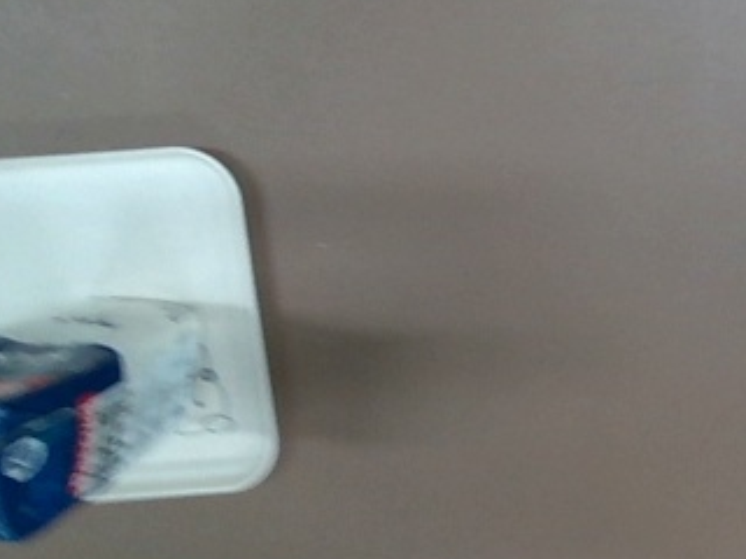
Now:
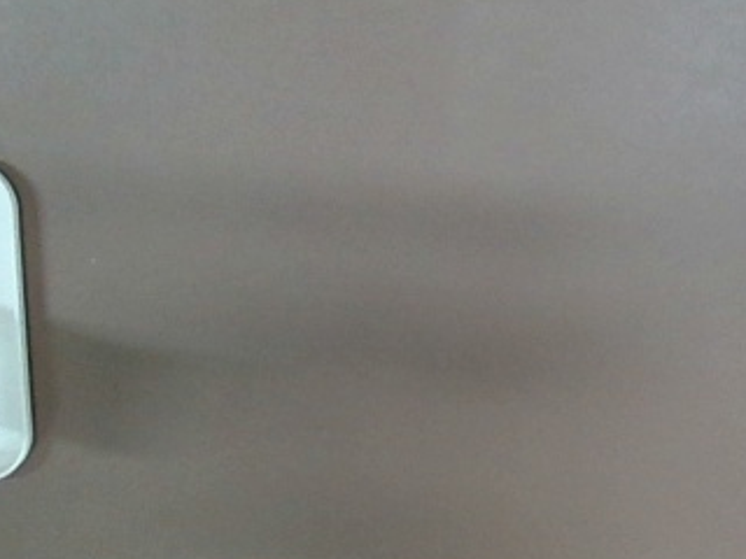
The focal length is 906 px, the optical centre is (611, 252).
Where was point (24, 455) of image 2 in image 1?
[272, 458]
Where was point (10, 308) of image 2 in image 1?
[243, 306]
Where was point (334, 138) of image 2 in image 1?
[577, 88]
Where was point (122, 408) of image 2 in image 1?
[367, 398]
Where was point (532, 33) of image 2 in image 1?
out of view
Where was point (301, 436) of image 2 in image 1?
[560, 406]
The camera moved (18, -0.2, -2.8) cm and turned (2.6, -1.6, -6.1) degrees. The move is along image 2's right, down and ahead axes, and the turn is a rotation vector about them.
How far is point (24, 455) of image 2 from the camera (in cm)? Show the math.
Match in image 1: (272, 458)
Lens distortion: too large to triangulate
Depth by eye ~ 60.4 cm
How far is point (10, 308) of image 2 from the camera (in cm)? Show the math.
Match in image 1: (243, 306)
Lens distortion: too large to triangulate
Depth by eye ~ 59.1 cm
